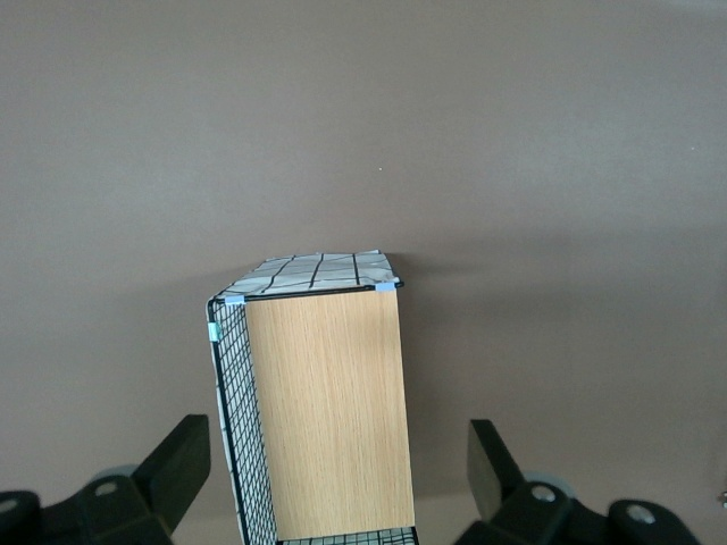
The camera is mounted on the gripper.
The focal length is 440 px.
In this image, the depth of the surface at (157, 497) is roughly 11 cm.
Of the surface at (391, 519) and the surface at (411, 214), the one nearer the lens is the surface at (391, 519).
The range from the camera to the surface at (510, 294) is 57 cm.
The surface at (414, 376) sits 59 cm from the camera.
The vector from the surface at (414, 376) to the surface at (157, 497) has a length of 49 cm.
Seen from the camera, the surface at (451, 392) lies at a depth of 59 cm.
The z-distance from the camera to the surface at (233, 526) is 63 cm.
